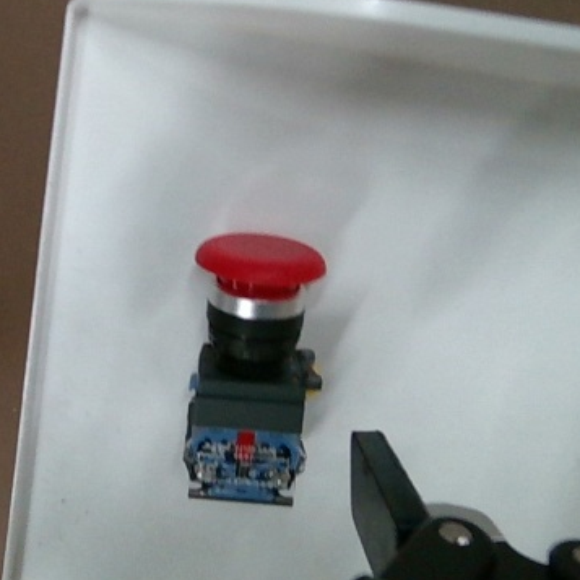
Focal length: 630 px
### How long is a straight line from the fingertips to the red button at (254,367) (cm)? Return JSON.
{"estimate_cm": 6.0}

